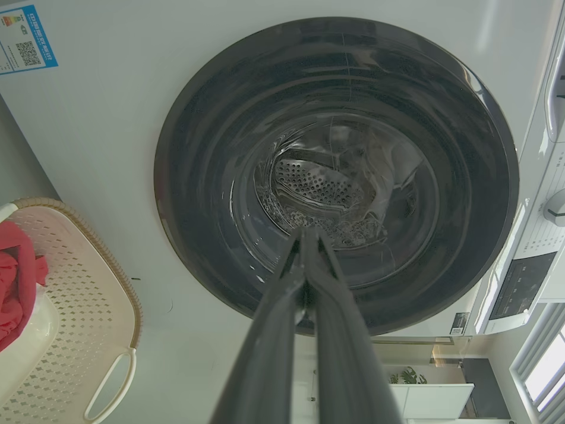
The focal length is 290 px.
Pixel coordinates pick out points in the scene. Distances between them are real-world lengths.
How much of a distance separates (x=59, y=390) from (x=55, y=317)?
0.367 feet

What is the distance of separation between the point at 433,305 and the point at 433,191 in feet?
0.64

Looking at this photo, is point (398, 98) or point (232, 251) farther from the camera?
point (232, 251)

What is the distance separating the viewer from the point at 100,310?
0.46m

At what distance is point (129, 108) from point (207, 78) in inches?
4.89

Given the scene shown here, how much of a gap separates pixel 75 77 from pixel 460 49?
0.46 meters

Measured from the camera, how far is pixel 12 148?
455 millimetres

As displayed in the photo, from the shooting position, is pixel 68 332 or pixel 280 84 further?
pixel 68 332

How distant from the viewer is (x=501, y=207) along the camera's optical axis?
0.34m

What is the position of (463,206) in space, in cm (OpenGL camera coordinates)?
(23.4, 0.7, -35.7)

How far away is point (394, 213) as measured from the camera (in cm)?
41.8

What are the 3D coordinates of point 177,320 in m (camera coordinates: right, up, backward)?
(-0.218, -0.226, -0.603)

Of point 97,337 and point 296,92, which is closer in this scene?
point 296,92

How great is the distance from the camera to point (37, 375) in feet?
1.46

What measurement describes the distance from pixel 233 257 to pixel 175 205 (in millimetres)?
125

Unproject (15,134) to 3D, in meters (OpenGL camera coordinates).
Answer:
(-0.409, 0.119, -0.459)

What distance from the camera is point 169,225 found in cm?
42.7

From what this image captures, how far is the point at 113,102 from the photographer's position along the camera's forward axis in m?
0.39

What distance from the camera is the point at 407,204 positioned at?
400 millimetres

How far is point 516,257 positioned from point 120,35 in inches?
26.52

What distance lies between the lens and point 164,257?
1.676ft
